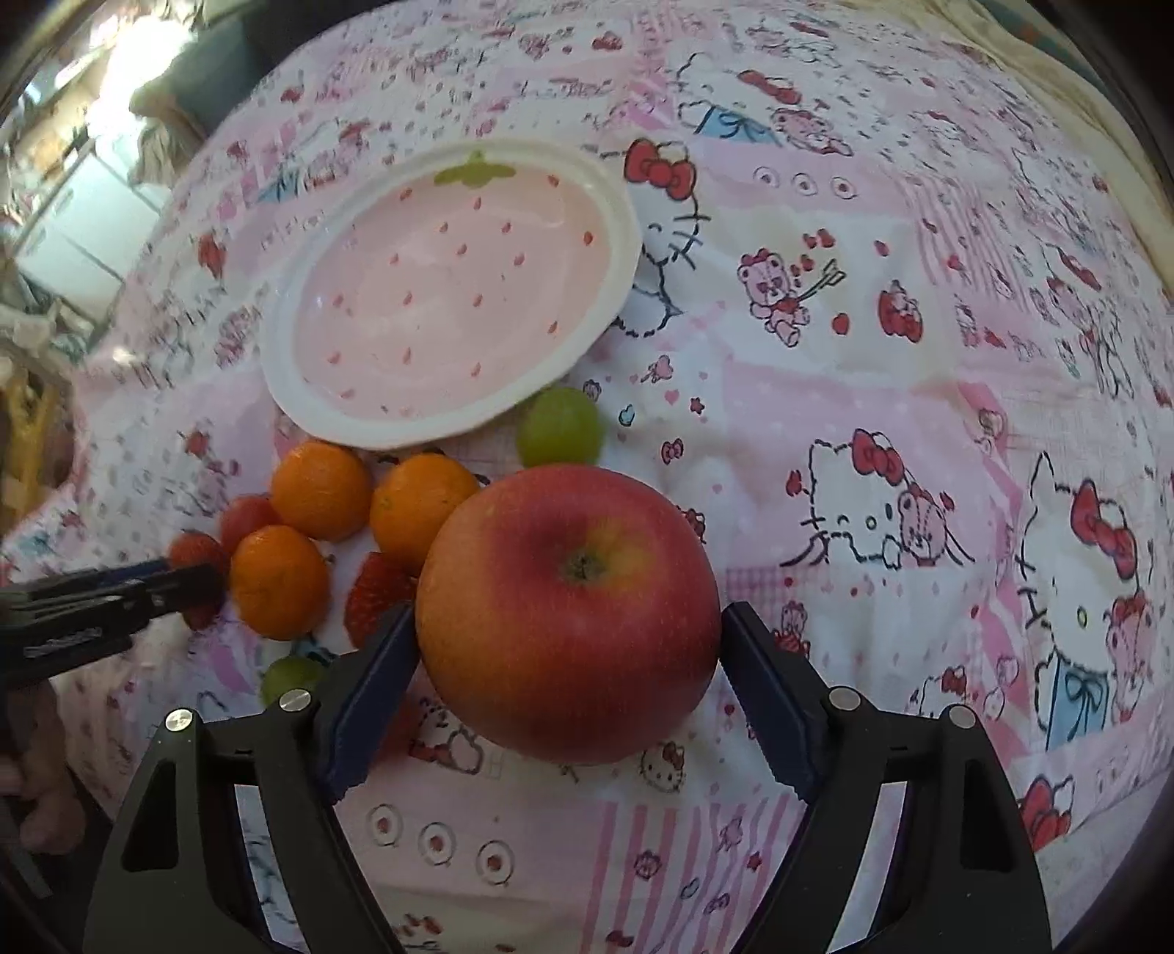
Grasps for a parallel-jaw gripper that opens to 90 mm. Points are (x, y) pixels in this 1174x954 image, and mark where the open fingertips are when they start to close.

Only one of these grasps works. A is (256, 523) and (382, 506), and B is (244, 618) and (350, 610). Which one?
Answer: B

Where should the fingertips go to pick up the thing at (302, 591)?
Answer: [[227, 577], [372, 584]]

